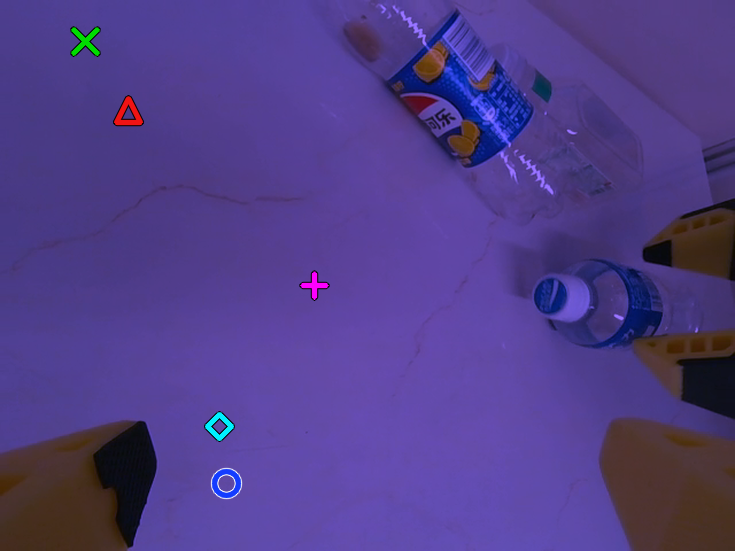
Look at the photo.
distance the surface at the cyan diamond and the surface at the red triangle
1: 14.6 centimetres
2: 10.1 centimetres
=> 1
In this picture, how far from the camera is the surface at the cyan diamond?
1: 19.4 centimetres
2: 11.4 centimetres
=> 1
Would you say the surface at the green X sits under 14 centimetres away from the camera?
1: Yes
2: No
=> 2
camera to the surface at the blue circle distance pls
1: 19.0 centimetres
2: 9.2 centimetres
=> 1
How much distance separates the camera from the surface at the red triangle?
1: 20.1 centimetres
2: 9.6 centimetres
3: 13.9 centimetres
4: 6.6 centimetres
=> 1
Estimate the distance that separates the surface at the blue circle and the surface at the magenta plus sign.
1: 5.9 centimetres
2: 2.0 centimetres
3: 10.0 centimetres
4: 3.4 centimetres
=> 3
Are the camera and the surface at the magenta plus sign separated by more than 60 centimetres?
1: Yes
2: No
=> 2
